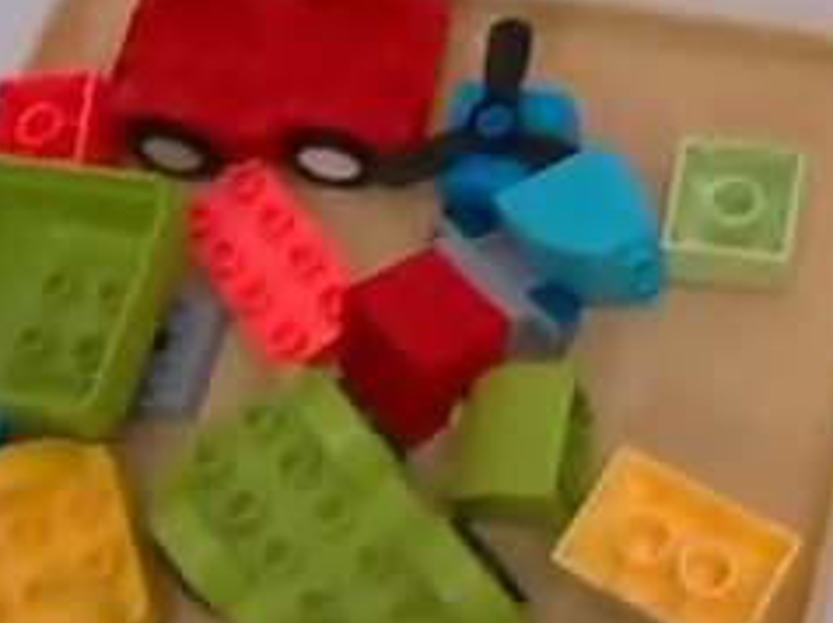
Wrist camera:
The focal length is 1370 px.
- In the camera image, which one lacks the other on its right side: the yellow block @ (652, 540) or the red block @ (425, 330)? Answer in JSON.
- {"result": "the yellow block"}
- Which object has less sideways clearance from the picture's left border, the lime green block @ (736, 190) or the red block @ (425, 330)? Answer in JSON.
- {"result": "the red block"}
